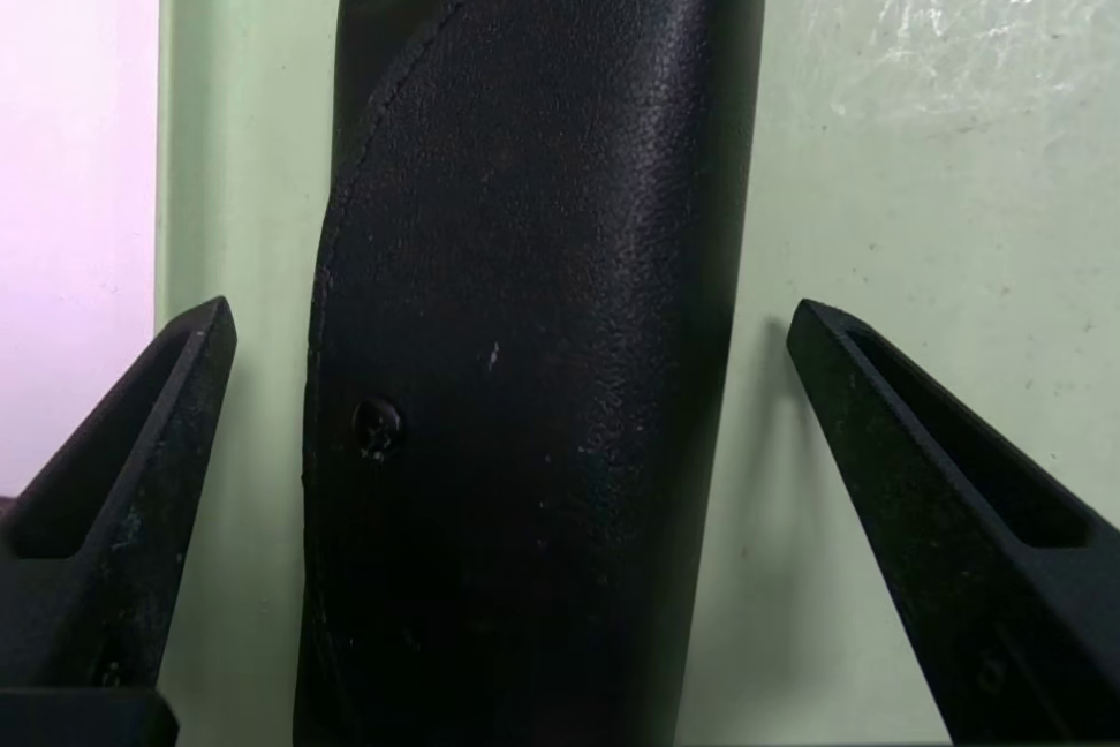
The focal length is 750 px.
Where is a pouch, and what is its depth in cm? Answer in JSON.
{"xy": [519, 340], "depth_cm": 11.0}
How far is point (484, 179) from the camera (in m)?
0.111
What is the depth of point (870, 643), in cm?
13.4
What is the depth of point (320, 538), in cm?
12.8
